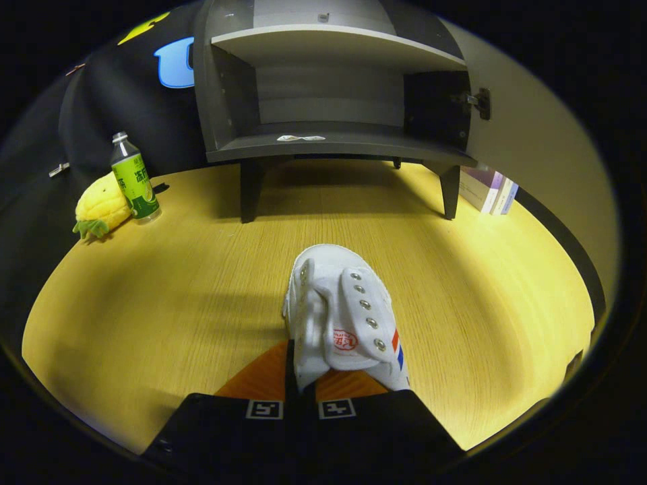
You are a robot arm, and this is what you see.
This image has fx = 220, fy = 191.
Q: closer to camera: the surface at (486, 262) or the surface at (453, 385)?
A: the surface at (453, 385)
Q: Looking from the camera, how much further away is the open shoe cabinet located at (336, 141) than the surface at (338, 382)?
A: 14.0 cm
Q: From the camera, how far is the surface at (118, 258)?
A: 23.9 cm
Q: Which of the surface at (207, 99) and the surface at (154, 182) is at the front, depth-wise?
A: the surface at (207, 99)
Q: Camera-to-surface at (451, 259) range?
A: 25.4 cm
Q: Can you measure the surface at (207, 99) to the open shoe cabinet located at (336, 141)?
A: 16.2 cm
